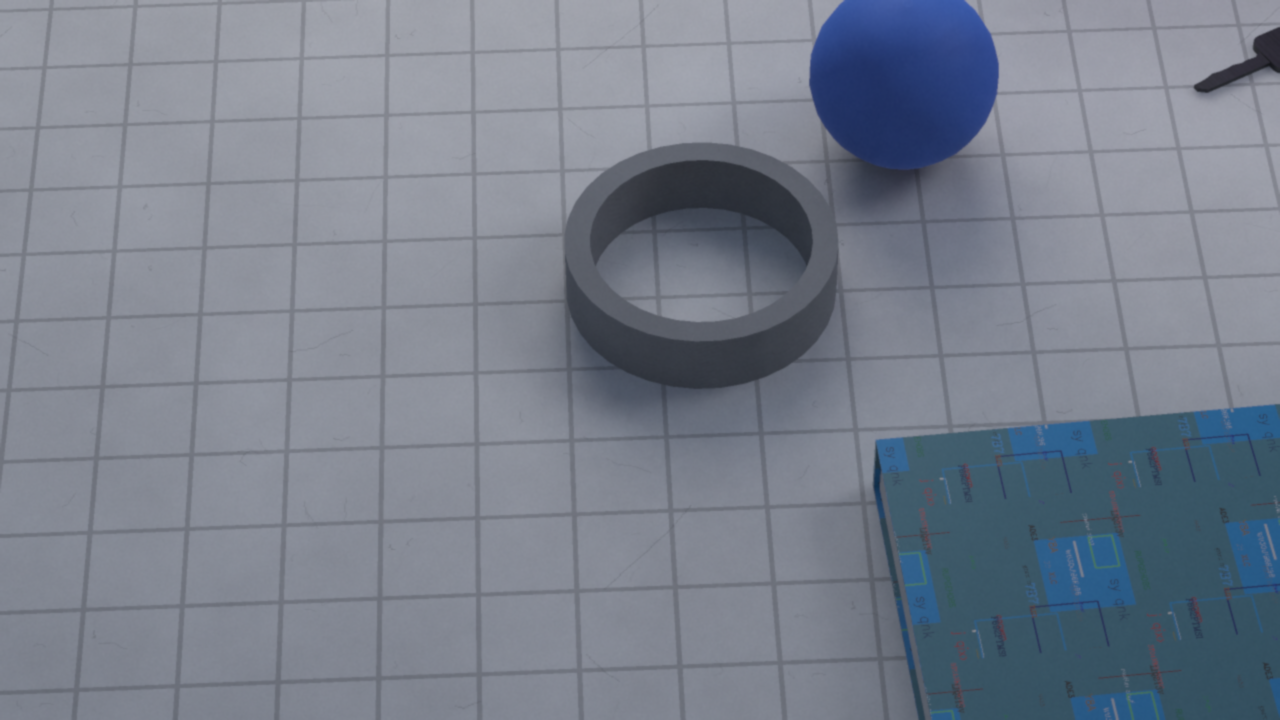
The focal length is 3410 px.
What's the z-distance of the point at (145,616) from the camera? Tell me briefly.

About 108.7 cm from the camera.

How far away from the viewer does the ball @ (904,79) sit? Answer in a sentence.

That's 116.7 cm.

camera to the point at (753,365) distance pls
Tell me briefly.

114.4 cm.

How far is the point at (851,698) from me, looking through this camera? Tell me briefly.

Somewhere near 106.2 cm.

I'd like the distance from the camera to the point at (469,135). Answer in a sentence.

It's about 122.9 cm away.

Please tell me the depth of the point at (120,108) as seen from the camera. Tell me briefly.

Somewhere near 124.1 cm.

Looking at this photo, what's the depth of the point at (1234,654)? Answer in a sentence.

It's 104.2 cm away.

What distance is the point at (1010,524) from the camera at? Answer in a sentence.

It's roughly 107.7 cm from the lens.

